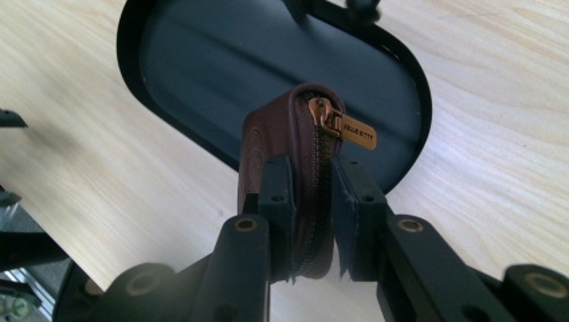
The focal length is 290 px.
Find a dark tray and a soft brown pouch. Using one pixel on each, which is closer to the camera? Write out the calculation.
Dark tray: at (216, 54), depth ≈ 28.0 cm
Soft brown pouch: at (299, 136), depth ≈ 10.8 cm
Compare the depths: 10.8 < 28.0
Answer: soft brown pouch
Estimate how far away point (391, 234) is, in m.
0.069
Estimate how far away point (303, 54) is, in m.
0.256
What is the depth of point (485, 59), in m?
0.221
